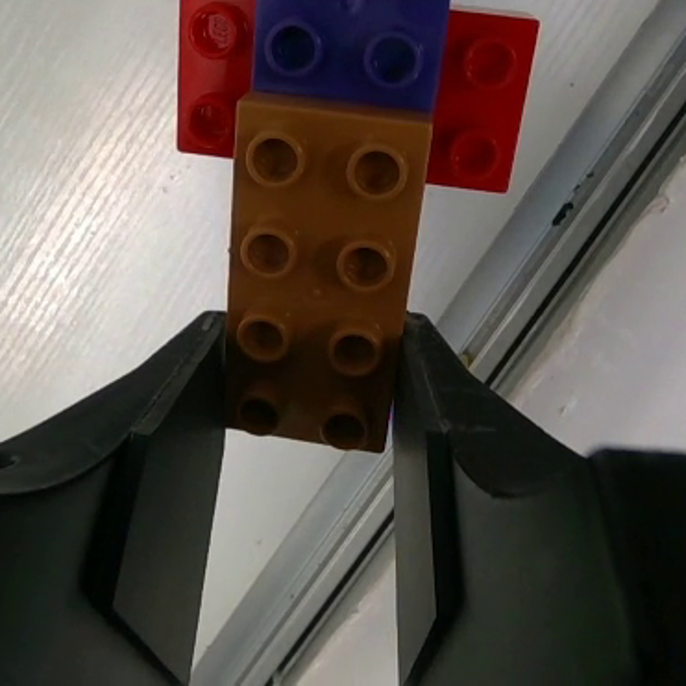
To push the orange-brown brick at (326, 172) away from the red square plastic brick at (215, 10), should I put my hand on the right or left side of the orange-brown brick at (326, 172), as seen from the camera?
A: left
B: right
A
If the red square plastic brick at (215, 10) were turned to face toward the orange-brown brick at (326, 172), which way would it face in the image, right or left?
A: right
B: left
A
